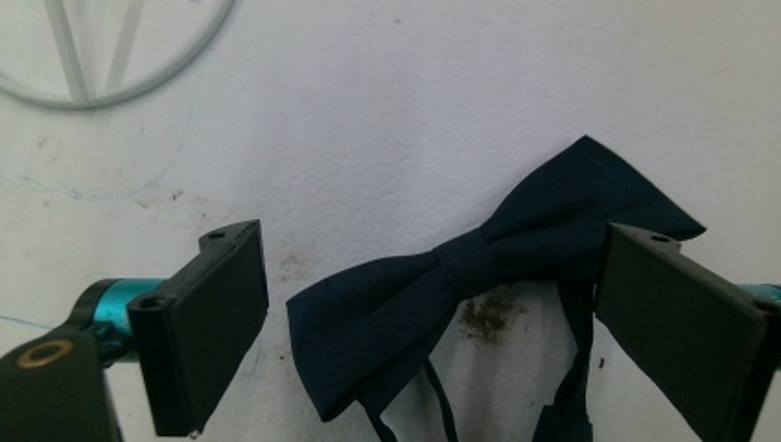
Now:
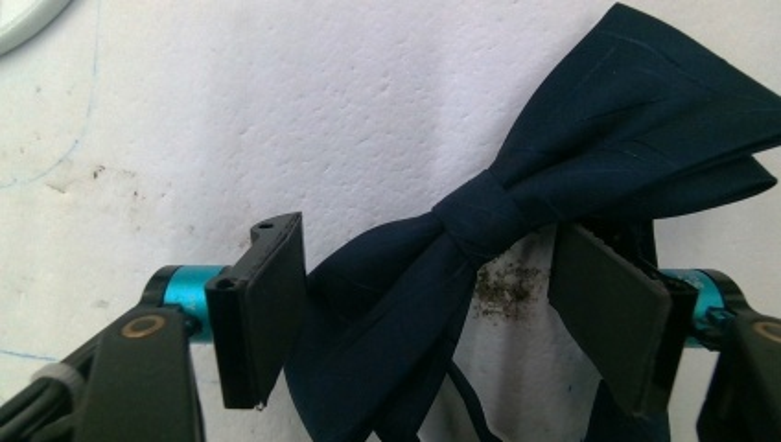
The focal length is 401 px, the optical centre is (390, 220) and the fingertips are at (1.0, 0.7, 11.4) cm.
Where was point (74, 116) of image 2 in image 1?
[166, 152]
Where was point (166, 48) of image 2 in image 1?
[246, 110]
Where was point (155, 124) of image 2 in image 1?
[228, 164]
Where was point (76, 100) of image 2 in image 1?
[170, 140]
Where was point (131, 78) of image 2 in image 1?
[216, 128]
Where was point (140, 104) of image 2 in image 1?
[219, 148]
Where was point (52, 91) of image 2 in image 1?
[153, 131]
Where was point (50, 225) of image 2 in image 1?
[131, 233]
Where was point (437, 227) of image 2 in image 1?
[433, 262]
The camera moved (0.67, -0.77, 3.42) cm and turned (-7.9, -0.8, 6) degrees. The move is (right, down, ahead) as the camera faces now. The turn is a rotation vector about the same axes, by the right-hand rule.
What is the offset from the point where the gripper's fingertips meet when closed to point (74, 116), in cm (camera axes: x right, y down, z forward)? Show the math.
Match in image 1: (166, 152)
Lens distortion: small
Corrected for the turn = (166, 152) rotated by (7.9, 0.8, -6) degrees = (158, 119)
Shift in x = 158 - 74 = 84 px
Pixels from centre = 158 - 390 = -232 px
Depth = (focal length * move right - pixels from centre * move ahead) / shift = (401 * 0.67 - (-232) * 3.42) / 84 = (268.67 - (-793.44)) / 84 = 1062.11 / 84 = 12.6 cm
Right of the camera = (x - centre x) * depth / focal length = (74 - 390) * 12.6 / 401 = -9.9 cm
Down from the camera = (y - centre y) * depth / focal length = (116 - 220) * 12.6 / 401 = -3.3 cm
From the fingertips = (right, down, depth) - fingertips = (-9.9, -3.3, 12.6) - (1.0, 0.7, 11.4) = (-10.9, -4.0, 1.2) cm
Between the fingers? no
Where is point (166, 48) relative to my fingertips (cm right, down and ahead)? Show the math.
Match in image 1: (246, 110)
Lens distortion: small
Corrected for the turn = (246, 110) rotated by (7.9, 0.8, -6) degrees = (232, 65)
Shift in x = 232 - 166 = 66 px
Pixels from centre = 232 - 390 = -158 px
Depth = (focal length * move right - pixels from centre * move ahead) / shift = (401 * 0.67 - (-158) * 3.42) / 66 = (268.67 - (-540.36)) / 66 = 809.03 / 66 = 12.3 cm
Right of the camera = (x - centre x) * depth / focal length = (166 - 390) * 12.3 / 401 = -6.9 cm
Down from the camera = (y - centre y) * depth / focal length = (48 - 220) * 12.3 / 401 = -5.3 cm
From the fingertips = (right, down, depth) - fingertips = (-6.9, -5.3, 12.3) - (1.0, 0.7, 11.4) = (-7.9, -6.0, 0.9) cm
Between the fingers? no
